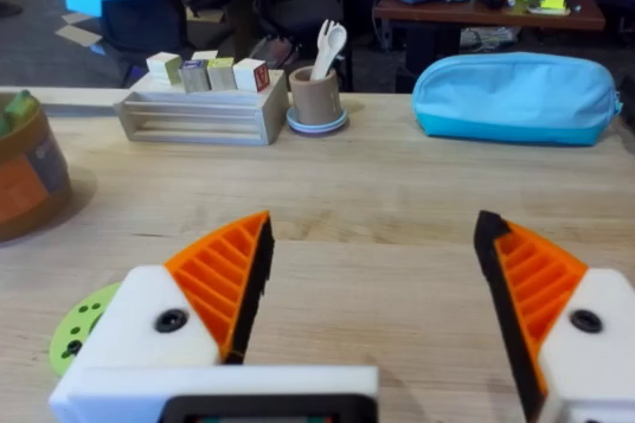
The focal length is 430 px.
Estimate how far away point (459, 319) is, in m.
0.336
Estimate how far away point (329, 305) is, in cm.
34.8
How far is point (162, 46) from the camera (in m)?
1.899
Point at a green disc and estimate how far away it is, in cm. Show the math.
Location: (75, 327)
Edges: (51, 365), (100, 289)
Size in the image = √((100 − 51)² + (365 − 289)²) = 90 px
True size ≈ 6.2 cm
Distance = focal length × true size / size in the image = 430 × 6.2 / 90 = 29.6 cm
